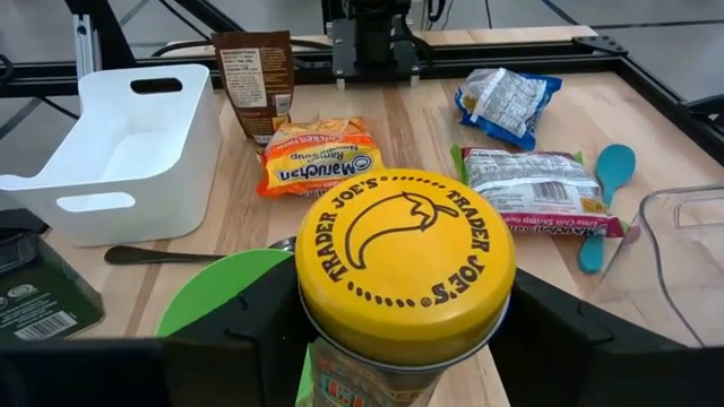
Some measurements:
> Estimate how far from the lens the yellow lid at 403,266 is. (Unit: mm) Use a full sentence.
The yellow lid at 403,266 is at a depth of 74 mm.
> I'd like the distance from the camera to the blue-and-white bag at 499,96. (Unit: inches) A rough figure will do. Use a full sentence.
Looking through the camera, the blue-and-white bag at 499,96 is about 16 in away.
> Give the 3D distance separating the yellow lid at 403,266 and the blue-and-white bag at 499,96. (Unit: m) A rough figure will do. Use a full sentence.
From the yellow lid at 403,266 to the blue-and-white bag at 499,96 it is 0.40 m.
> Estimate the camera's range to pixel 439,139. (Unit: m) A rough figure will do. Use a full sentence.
The estimated depth of pixel 439,139 from the camera is 0.44 m.
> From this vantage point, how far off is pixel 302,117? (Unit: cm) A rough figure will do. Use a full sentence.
Seen from the camera, pixel 302,117 lies at a depth of 49 cm.
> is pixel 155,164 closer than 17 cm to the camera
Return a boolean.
false
